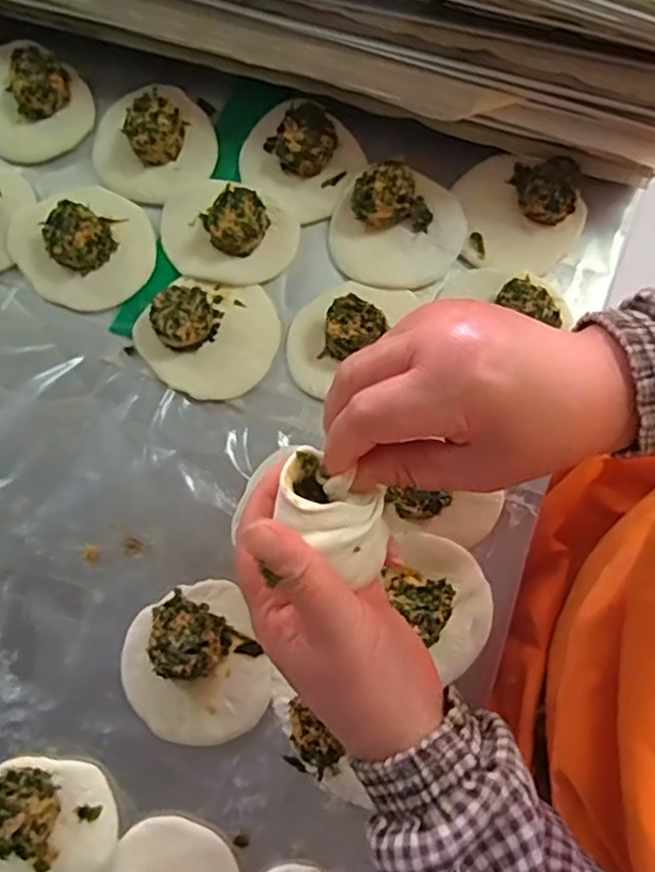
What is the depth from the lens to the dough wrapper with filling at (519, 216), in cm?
44.7
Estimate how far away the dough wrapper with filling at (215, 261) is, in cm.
44.7
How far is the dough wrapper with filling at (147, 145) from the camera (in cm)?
46.4
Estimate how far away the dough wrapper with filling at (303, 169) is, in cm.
45.9
